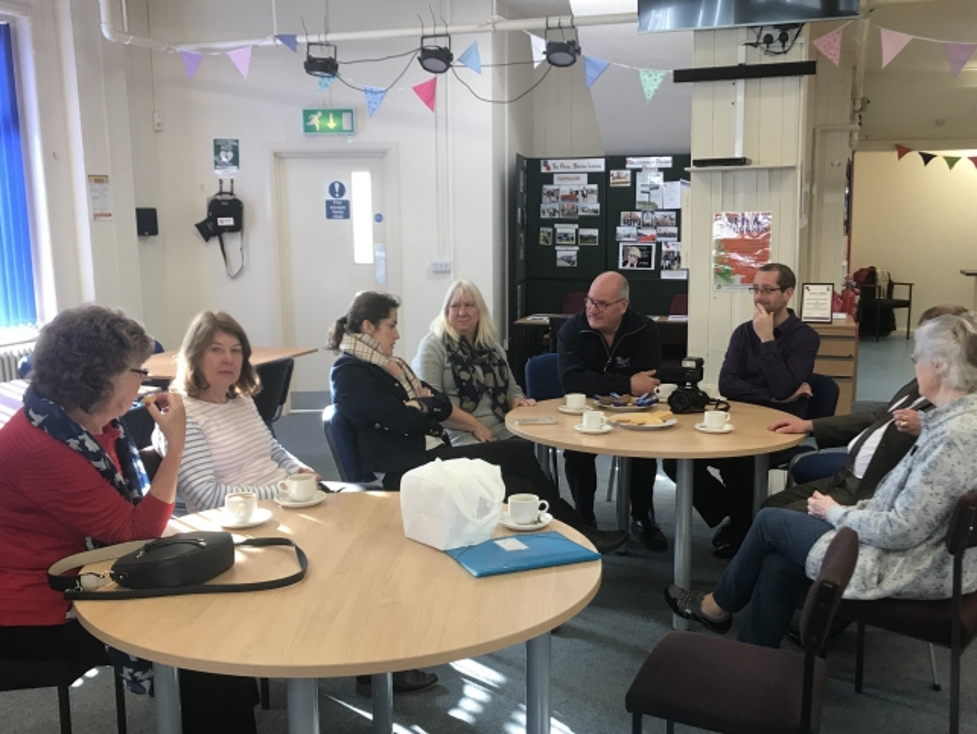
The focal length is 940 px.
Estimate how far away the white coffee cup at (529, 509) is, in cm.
224.4
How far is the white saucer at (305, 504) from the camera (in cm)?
248.6
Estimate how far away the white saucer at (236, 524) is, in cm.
228.5
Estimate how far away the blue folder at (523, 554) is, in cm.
204.1
